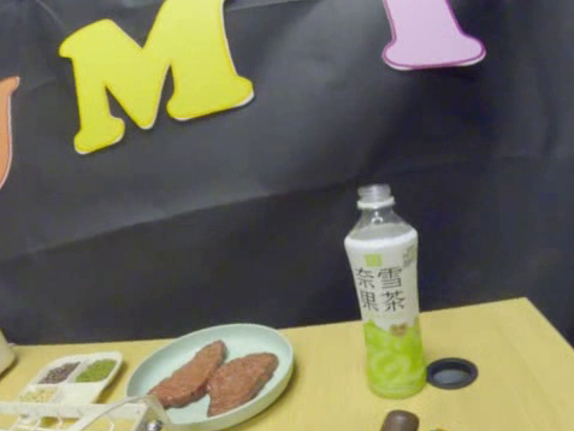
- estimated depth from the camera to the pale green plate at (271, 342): 457mm.
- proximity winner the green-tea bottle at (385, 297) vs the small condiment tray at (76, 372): The green-tea bottle.
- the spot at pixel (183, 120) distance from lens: 597mm.
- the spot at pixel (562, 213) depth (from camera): 513mm.
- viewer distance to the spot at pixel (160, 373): 431mm.
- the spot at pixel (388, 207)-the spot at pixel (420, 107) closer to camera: The spot at pixel (388, 207).
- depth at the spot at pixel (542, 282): 532mm.
